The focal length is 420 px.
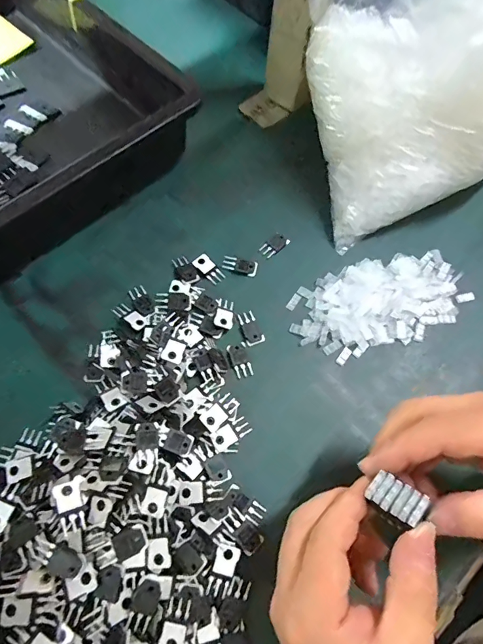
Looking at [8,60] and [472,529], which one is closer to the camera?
[472,529]

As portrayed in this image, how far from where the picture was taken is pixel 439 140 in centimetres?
35.6

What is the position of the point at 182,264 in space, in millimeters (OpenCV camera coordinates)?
(-54, -52, 383)

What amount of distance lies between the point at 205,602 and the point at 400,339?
0.250 metres

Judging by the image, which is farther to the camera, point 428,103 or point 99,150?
point 99,150

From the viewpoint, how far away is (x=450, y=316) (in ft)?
1.238

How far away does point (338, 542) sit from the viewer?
21.9cm

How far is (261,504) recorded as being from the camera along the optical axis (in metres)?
0.302

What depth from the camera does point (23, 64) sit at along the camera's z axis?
477 millimetres

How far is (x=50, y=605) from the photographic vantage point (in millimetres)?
248

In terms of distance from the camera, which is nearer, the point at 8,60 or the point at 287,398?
the point at 287,398

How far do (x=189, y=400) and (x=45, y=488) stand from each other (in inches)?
4.39

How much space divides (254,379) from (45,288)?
195 mm

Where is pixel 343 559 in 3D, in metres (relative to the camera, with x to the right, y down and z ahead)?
(0.052, 0.122, 0.215)

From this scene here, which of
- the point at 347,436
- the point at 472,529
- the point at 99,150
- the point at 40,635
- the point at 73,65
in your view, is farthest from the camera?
the point at 73,65

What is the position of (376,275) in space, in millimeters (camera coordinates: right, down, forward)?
(123, -43, 382)

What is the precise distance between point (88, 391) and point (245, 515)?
0.502 feet

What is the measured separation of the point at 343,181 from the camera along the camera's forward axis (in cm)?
39.1

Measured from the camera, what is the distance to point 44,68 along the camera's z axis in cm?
47.5

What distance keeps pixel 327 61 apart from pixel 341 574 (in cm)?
40.1

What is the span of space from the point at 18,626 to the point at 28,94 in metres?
0.489

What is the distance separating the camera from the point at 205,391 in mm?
334

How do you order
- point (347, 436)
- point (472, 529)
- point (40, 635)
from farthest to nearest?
point (347, 436) → point (40, 635) → point (472, 529)
